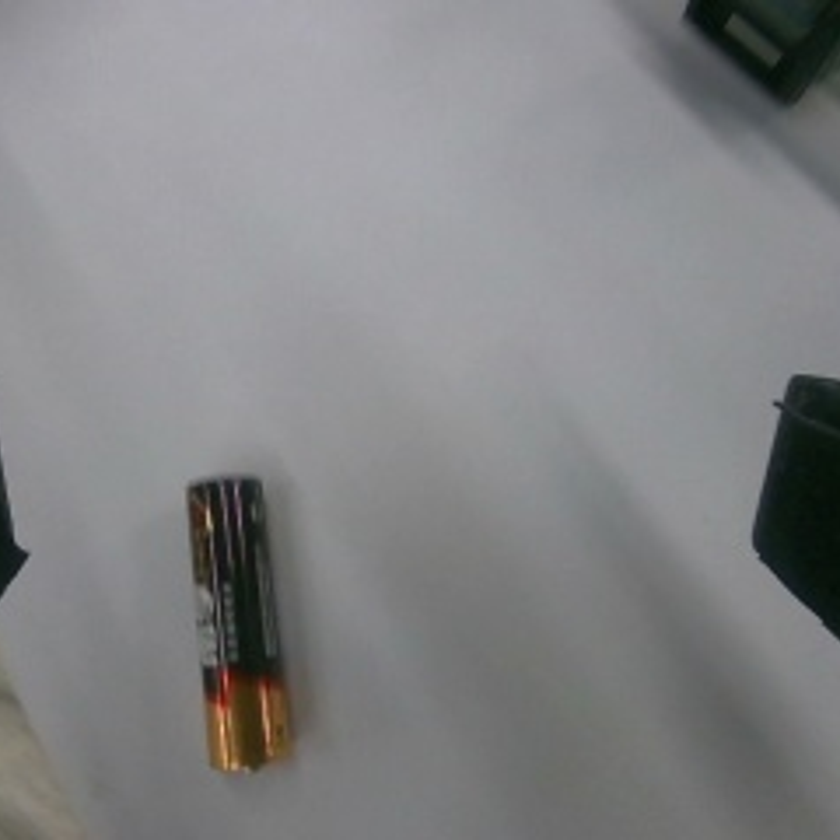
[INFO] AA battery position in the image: 239,621
